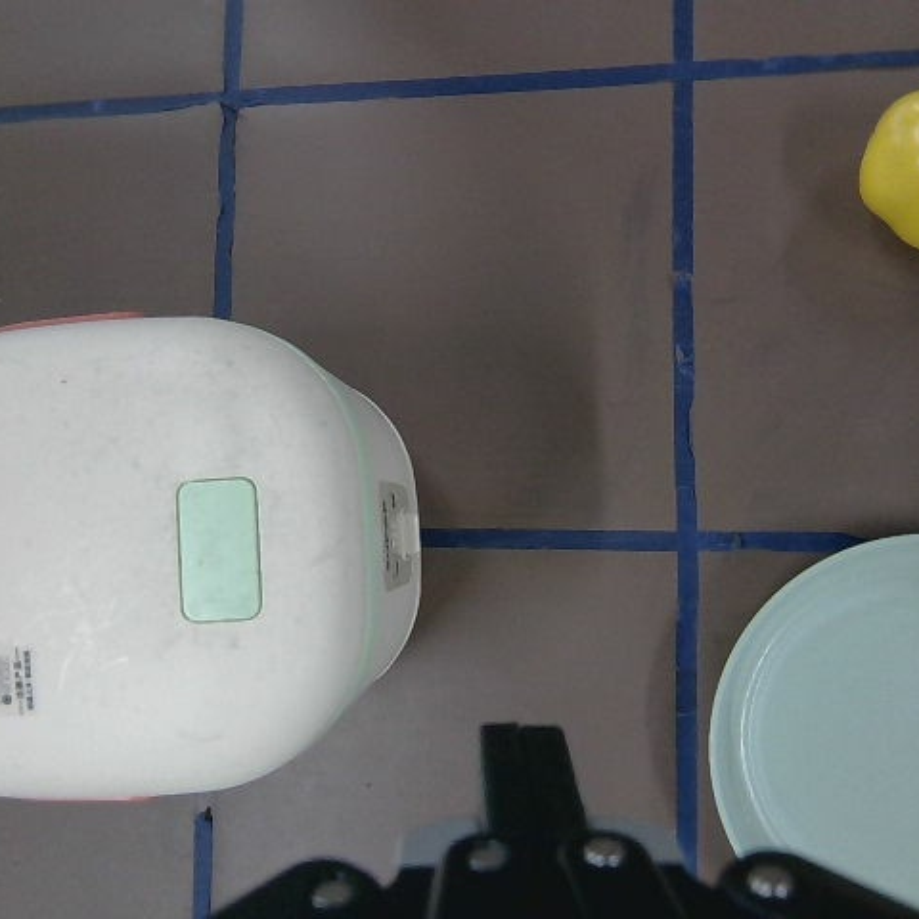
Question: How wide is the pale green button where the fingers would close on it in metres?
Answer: Roughly 0.025 meters.

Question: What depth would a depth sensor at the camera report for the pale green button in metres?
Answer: The depth is 0.282 meters.

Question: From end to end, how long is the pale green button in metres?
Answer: close to 0.045 meters

